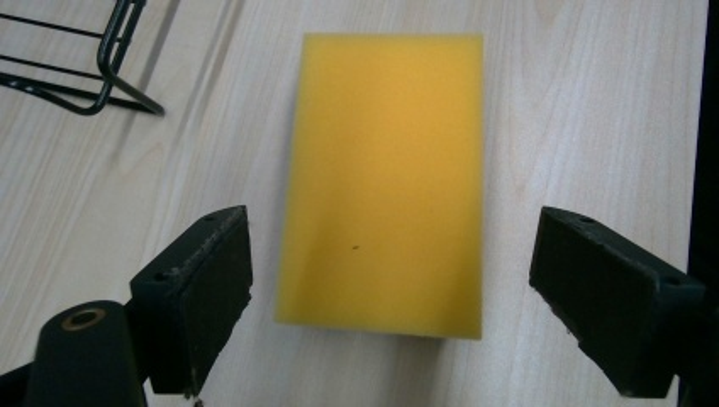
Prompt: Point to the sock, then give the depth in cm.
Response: I can't find the sock in this picture.

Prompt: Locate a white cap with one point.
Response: No white cap in view, so I can't say.

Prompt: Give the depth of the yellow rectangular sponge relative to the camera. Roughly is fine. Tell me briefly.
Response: I'd say 13 centimetres.

